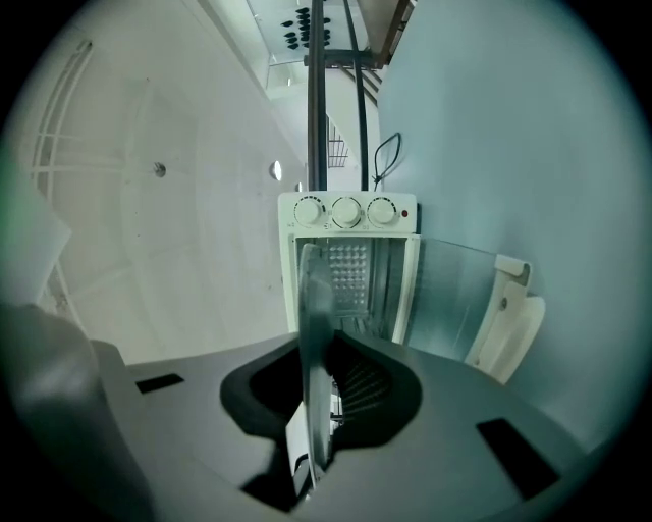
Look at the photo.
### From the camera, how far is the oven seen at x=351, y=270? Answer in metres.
0.53 meters

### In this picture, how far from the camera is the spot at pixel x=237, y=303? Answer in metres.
3.51 meters

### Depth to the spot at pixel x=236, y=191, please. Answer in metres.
3.39 meters

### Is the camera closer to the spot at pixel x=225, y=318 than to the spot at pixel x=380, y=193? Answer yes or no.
No

